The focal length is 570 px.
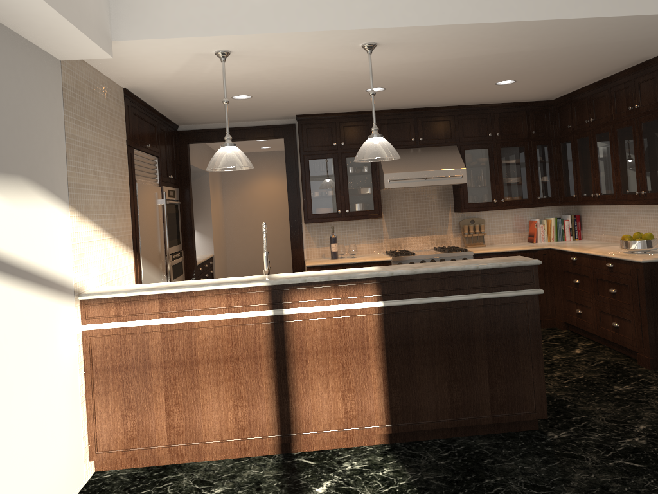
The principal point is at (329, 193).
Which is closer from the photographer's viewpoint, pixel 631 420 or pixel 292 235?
pixel 631 420

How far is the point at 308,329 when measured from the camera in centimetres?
350

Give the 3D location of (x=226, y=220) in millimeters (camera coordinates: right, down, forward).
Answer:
(-1852, 499, 10252)

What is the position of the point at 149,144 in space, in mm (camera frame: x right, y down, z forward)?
(-1665, -453, 5259)

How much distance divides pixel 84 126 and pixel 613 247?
4.97 meters

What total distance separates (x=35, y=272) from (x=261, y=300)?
4.13 ft

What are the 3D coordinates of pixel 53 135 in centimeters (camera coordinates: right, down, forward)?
(-155, -33, 320)

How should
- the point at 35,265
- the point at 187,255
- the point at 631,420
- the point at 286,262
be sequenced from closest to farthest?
the point at 35,265
the point at 631,420
the point at 187,255
the point at 286,262

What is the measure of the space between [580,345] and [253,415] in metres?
3.59

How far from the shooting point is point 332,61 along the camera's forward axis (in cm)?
422

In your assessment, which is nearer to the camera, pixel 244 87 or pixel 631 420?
pixel 631 420

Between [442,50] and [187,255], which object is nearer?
[442,50]

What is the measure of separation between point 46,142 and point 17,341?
1074mm

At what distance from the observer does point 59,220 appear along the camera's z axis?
3.20 metres

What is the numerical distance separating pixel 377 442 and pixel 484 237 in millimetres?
3865

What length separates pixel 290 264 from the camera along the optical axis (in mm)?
10301

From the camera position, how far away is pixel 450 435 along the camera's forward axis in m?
3.61

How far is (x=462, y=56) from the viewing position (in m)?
4.35

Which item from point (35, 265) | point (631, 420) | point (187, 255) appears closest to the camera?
point (35, 265)

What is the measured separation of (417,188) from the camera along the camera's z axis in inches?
272

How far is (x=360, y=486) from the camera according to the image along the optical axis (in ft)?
10.0

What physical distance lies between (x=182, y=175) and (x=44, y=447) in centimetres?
419

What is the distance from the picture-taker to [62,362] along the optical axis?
3.11 m
